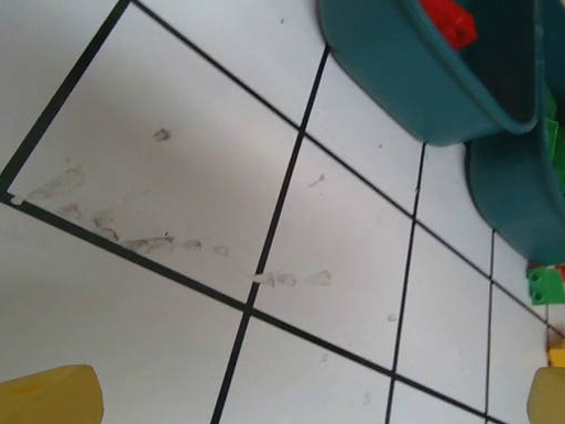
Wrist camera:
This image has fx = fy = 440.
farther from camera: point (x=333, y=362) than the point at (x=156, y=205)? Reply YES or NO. YES
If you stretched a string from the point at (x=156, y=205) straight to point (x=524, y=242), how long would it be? 29.5 cm
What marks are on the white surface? It has dark grid lines and a row of scuffed, greyish-brown patches.
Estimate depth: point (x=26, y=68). 15.6 cm
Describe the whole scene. A tilted close view looks onto a white, tile-like surface crossed by dark lines and marked with worn patches. Two teal containers sit at the upper right, with red and green pieces in them and more colorful pieces near the right edge. Yellow gripper tips show at the lower left and lower right corners.
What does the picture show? It shows a white surface with dark grid lines, with teal containers and some colorful plastic pieces toward the right.
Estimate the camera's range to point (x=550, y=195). 28.1 cm
